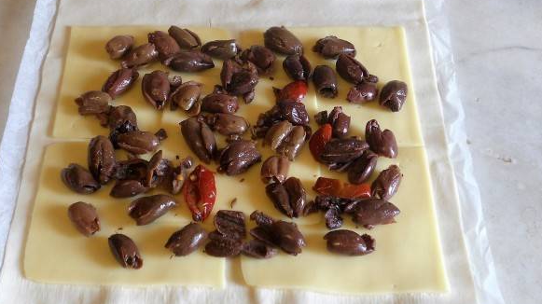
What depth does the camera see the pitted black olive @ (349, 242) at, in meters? 0.490 meters
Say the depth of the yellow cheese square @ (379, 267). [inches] 19.4 inches
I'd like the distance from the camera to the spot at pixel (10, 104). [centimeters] 55.3 centimeters
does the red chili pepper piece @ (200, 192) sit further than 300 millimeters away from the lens yes
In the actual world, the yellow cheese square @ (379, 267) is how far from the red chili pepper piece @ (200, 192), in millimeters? 99 millimeters
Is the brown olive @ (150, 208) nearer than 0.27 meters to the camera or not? no
